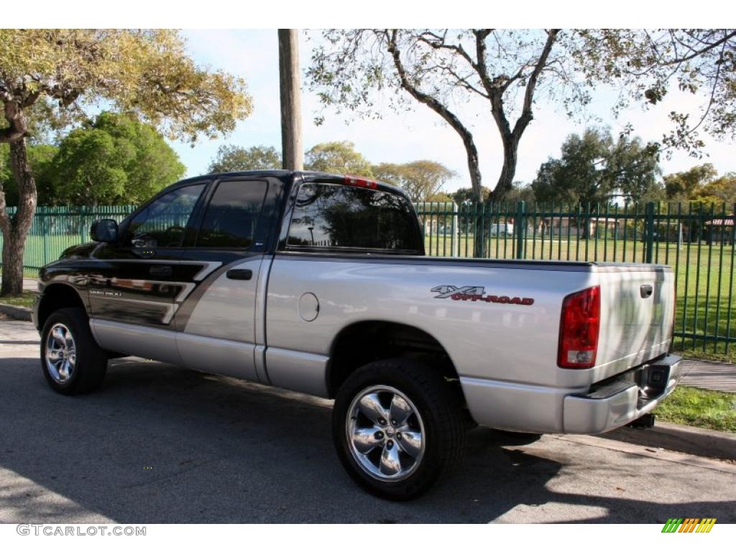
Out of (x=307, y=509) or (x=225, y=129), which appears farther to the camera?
(x=225, y=129)

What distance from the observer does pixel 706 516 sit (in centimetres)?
380

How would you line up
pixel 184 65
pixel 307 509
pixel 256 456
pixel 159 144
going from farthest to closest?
pixel 159 144 → pixel 184 65 → pixel 256 456 → pixel 307 509

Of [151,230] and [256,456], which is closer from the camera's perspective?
[256,456]

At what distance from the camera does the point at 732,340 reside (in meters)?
7.80

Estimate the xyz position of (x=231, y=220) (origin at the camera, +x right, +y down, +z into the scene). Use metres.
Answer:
(-1.07, -0.43, 4.98)

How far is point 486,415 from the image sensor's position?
140 inches

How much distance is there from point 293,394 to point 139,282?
1.95m

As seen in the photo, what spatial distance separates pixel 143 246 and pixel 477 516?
3549 mm

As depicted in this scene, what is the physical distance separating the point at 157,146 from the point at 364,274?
195 ft

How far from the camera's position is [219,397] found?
6.17m

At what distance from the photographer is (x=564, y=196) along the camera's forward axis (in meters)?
50.8

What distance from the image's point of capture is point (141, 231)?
18.5 ft

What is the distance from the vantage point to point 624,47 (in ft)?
34.1

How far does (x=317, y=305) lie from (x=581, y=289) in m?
1.71

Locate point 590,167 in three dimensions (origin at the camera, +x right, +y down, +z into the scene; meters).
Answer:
(17.49, -8.51, 50.31)

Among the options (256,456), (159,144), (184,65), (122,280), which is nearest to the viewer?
(256,456)

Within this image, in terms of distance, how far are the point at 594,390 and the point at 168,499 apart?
8.28ft

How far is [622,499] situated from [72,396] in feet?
15.8

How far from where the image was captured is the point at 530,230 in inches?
365

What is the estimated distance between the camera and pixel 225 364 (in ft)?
15.7

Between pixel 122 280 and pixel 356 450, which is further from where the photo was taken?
pixel 122 280

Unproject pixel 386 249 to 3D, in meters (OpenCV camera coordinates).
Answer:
(0.16, -0.23, 5.50)
